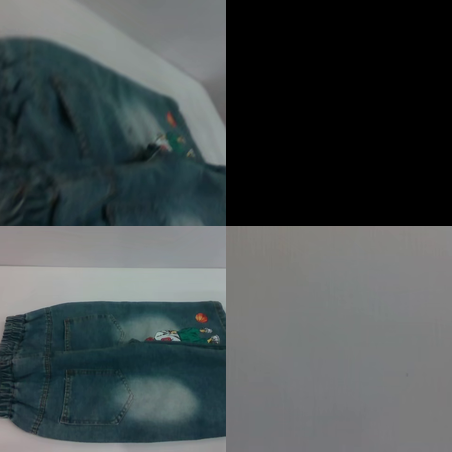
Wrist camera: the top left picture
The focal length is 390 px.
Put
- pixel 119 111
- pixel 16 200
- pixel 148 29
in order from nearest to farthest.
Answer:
pixel 16 200
pixel 119 111
pixel 148 29

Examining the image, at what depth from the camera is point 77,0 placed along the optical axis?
0.604 meters

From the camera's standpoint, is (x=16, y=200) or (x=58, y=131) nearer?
(x=16, y=200)

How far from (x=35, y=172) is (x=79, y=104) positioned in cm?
14.5

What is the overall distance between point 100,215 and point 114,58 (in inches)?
13.01

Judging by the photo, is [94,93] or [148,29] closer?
[94,93]

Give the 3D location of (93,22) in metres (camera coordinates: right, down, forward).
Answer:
(-0.031, -0.147, 0.632)

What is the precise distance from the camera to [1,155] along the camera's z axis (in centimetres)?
28.5

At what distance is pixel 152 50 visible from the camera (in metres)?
0.809

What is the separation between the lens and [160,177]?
442mm

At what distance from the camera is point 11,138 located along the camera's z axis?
1.001 feet

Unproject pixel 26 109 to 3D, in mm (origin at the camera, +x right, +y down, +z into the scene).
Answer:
(-76, -3, 340)

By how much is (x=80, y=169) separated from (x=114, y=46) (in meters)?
0.345

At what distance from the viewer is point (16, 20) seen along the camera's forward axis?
435 millimetres

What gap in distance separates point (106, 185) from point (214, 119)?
0.701 meters

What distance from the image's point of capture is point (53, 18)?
516 millimetres

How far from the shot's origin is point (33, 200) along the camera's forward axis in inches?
10.45

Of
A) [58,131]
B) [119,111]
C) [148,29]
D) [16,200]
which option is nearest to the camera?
[16,200]

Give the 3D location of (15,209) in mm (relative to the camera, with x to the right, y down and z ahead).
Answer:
(-63, 62, 256)

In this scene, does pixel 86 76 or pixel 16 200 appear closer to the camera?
pixel 16 200

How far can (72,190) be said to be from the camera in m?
0.293

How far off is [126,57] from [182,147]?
180 millimetres

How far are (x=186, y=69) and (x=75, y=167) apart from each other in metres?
0.634
